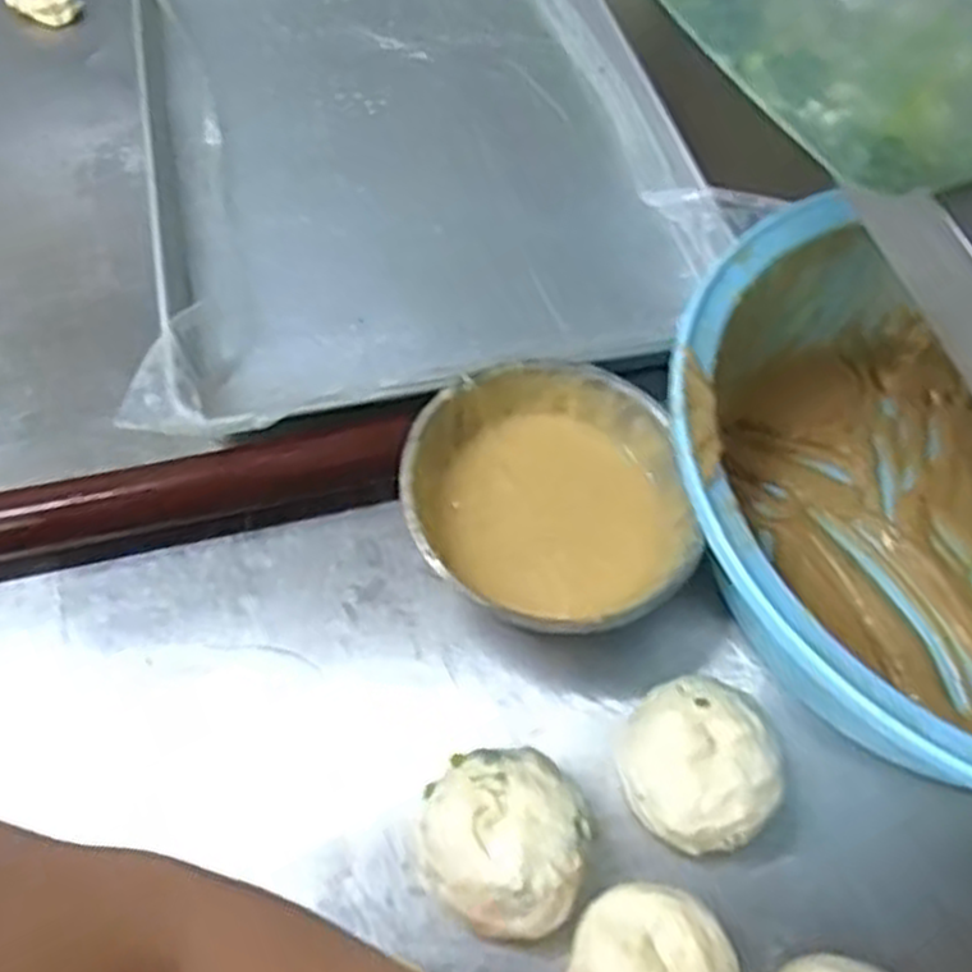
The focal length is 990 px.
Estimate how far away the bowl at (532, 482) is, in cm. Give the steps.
Endpoints: (399, 501), (688, 501)
Physical size ~ 16.9 cm
Size in pixels = 688 - 399 = 289 px
Depth = focal length * physical size / size in pixels = 990 * 16.9 / 289 = 57.9 cm
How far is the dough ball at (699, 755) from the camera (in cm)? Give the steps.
Endpoints: (698, 675), (698, 857)
Physical size ~ 9.3 cm
Size in pixels = 857 - 675 = 182 px
Depth = focal length * physical size / size in pixels = 990 * 9.3 / 182 = 50.6 cm
